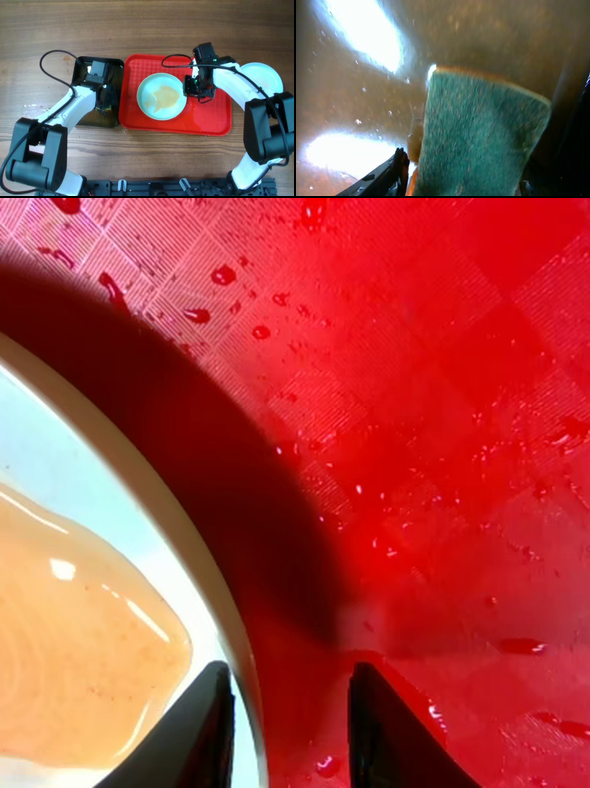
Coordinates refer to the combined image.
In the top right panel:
Input: In the wrist camera image, what side-to-side and up-down translation aligns the tool tip with the green rectangular sponge at pixel (478, 135)? In cm, please. Number only. Count left and up as positive.
Output: -0.8, 2.1
